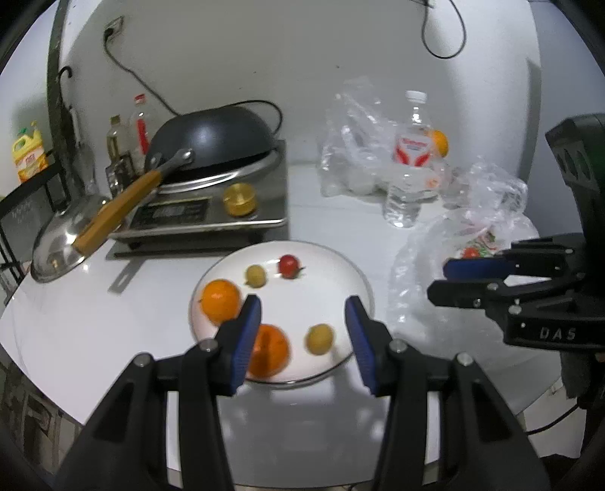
Camera-to-red tomato range? Use a full sentence.
Answer:
The z-distance from the camera to the red tomato is 25.6 centimeters.
What does the red tomato measure across? Use a full sentence.
Answer:
Width-wise, the red tomato comes in at 2.6 centimeters.
Which would the camera see as farther away: the upturned black wok or the induction cooker? Use a full sentence.
Answer:
Of the upturned black wok and the induction cooker, the camera is farther from the upturned black wok.
Estimate the distance from the camera to the white plate. Use a full sentence.
Answer:
Relative to the camera, the white plate sits at a depth of 24.3 centimeters.
